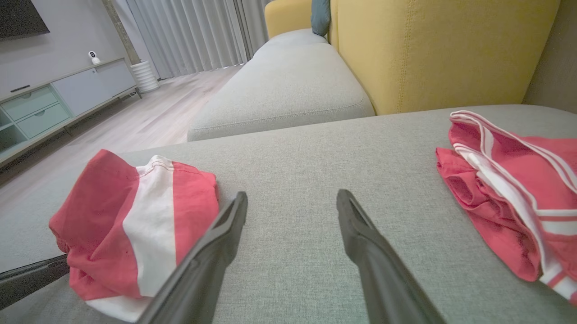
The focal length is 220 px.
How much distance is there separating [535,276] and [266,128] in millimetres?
567

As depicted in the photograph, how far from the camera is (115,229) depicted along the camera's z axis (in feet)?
0.58

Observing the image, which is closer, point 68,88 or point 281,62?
point 281,62

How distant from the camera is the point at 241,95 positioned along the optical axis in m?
0.70

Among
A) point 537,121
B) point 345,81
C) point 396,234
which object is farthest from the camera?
point 345,81

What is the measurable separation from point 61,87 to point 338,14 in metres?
2.38

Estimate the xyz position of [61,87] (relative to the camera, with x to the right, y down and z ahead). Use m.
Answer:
(-2.006, -0.818, 1.861)

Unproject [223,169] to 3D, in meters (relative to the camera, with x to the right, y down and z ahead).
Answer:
(-0.099, -0.016, 0.334)

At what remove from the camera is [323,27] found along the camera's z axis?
158.8 cm

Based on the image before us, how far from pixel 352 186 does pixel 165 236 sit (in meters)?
0.19

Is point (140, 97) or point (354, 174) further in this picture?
point (140, 97)

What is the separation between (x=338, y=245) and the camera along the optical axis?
0.20 metres

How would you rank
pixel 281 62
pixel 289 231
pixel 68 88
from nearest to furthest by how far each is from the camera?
pixel 289 231 < pixel 281 62 < pixel 68 88

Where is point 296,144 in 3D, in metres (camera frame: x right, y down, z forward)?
(0.013, -0.058, 0.360)

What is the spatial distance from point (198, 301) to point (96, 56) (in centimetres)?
366.4

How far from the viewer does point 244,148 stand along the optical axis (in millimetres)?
386

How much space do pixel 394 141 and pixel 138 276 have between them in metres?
0.34

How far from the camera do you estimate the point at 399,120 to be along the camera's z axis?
1.245 ft

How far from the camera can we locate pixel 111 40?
9.000 ft

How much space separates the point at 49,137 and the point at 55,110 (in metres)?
0.42

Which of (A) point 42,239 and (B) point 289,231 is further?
(A) point 42,239

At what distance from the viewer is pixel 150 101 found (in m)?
2.56

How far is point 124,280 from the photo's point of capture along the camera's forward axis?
0.560 ft
